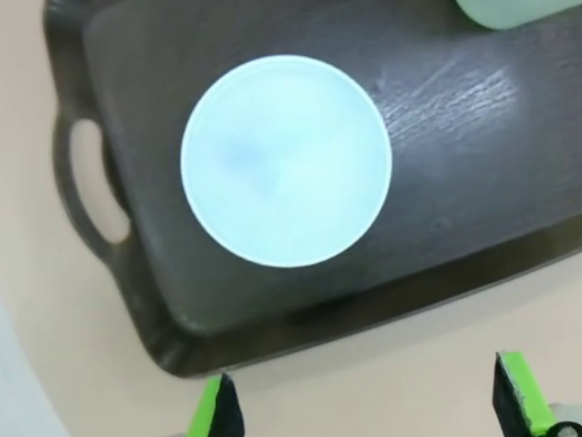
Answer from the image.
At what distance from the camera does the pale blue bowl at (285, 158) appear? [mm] 256 millimetres
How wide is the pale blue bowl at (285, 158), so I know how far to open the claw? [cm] 11.6 centimetres
